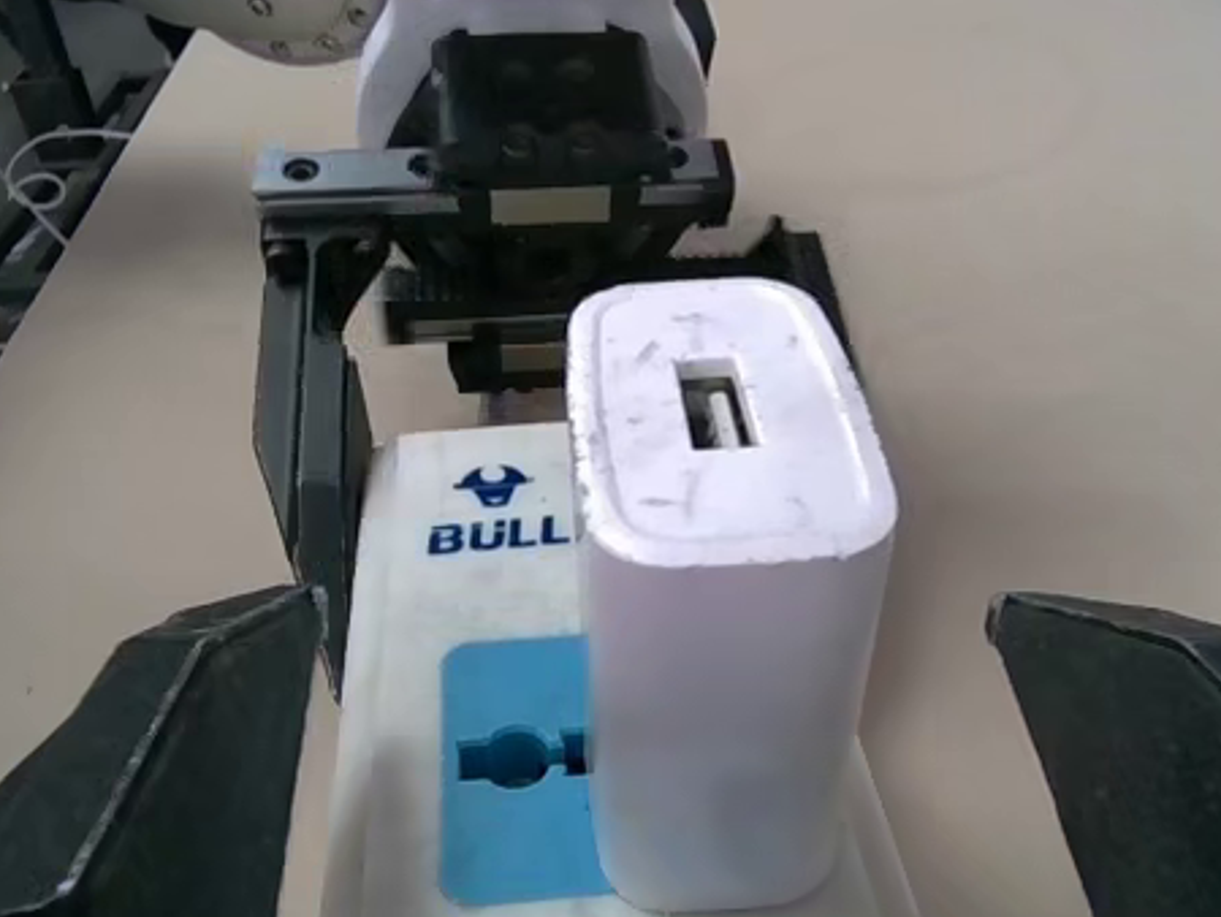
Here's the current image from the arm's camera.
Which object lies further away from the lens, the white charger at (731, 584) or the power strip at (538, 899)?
The power strip

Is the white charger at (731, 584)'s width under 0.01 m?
No

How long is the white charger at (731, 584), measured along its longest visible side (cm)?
5.7 cm

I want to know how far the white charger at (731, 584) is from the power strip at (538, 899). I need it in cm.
4.2 cm

